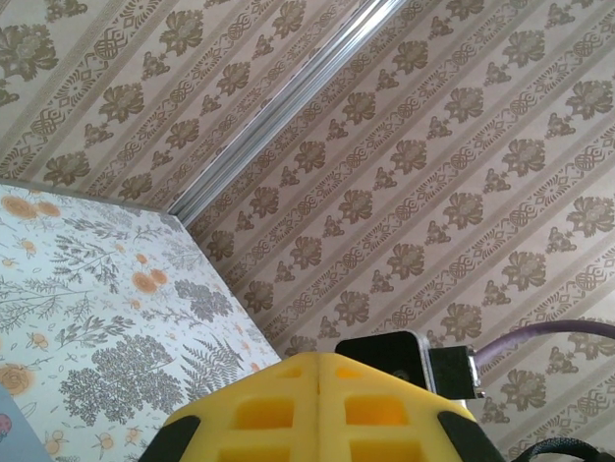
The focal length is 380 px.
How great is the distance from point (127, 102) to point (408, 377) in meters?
0.56

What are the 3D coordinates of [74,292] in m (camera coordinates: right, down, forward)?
(-0.273, 0.072, 0.447)

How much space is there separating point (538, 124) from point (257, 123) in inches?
20.64

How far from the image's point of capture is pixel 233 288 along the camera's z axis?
31.92 inches

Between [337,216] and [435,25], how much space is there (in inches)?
16.19

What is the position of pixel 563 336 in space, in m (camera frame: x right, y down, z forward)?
(0.413, 0.170, 0.608)

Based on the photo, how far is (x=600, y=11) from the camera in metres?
0.63

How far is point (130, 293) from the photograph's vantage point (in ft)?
1.71

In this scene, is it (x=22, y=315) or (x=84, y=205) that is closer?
(x=22, y=315)

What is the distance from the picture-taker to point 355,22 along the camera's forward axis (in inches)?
29.48

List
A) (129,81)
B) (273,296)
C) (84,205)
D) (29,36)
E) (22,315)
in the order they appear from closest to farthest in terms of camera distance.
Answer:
(22,315) → (29,36) → (129,81) → (84,205) → (273,296)

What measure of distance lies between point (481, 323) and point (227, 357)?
0.43 metres

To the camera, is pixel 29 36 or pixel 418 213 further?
pixel 418 213

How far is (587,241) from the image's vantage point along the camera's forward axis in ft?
2.00

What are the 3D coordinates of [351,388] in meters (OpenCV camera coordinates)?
(0.008, 0.030, 0.073)

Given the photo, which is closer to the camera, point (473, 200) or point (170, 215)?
point (473, 200)

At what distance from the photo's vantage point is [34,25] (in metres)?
0.41

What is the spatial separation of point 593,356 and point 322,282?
1.506ft

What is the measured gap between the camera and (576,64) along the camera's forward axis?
63.7 centimetres

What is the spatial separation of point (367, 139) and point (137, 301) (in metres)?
0.50

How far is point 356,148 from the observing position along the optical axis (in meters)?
0.75

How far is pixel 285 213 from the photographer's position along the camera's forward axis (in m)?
0.79

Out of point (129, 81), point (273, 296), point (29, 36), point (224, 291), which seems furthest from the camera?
point (273, 296)
